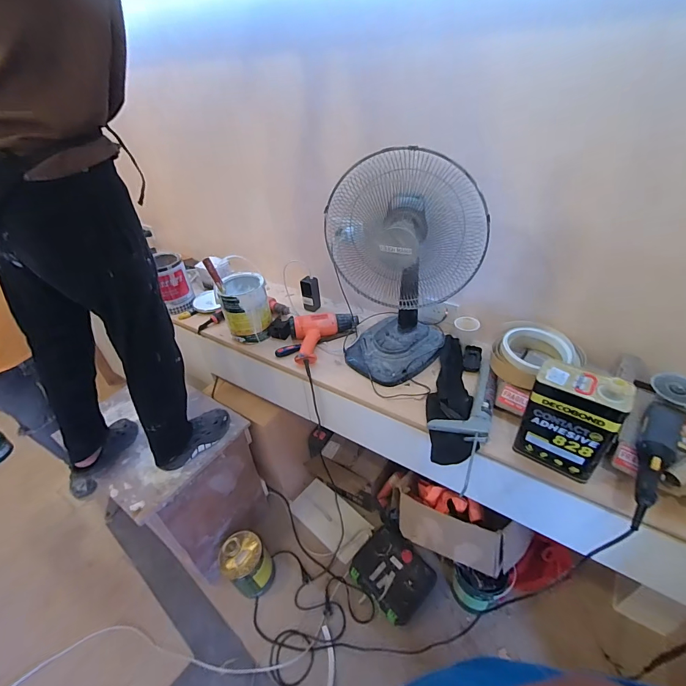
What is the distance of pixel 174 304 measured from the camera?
1466mm

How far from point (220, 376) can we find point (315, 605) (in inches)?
36.99

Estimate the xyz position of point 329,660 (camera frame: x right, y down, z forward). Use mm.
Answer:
(-44, 1055, 1217)

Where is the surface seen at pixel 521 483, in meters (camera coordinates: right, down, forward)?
(0.437, 0.343, 0.896)

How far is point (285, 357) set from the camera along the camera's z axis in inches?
47.39

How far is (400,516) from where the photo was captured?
1.304 metres

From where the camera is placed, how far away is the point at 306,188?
4.249 feet

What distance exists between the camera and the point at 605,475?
82.1 cm

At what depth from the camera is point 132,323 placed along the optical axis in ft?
2.796

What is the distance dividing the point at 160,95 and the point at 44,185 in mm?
973

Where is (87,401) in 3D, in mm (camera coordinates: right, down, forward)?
(-756, 173, 1084)

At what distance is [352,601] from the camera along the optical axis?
1.339m

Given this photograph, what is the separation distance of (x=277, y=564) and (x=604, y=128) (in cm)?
178.1

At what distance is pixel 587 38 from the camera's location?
80.8cm

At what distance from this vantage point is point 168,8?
1126 mm

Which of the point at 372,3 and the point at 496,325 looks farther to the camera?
the point at 496,325

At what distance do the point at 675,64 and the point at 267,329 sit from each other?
1.223 meters

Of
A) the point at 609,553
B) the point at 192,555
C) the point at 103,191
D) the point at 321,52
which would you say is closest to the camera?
the point at 103,191

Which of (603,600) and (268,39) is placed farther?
(603,600)

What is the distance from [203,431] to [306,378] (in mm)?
413

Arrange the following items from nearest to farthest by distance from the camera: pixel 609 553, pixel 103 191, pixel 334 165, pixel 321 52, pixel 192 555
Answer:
pixel 103 191, pixel 609 553, pixel 321 52, pixel 334 165, pixel 192 555

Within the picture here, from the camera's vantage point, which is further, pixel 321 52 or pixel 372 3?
pixel 321 52

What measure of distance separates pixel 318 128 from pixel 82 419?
1136 mm
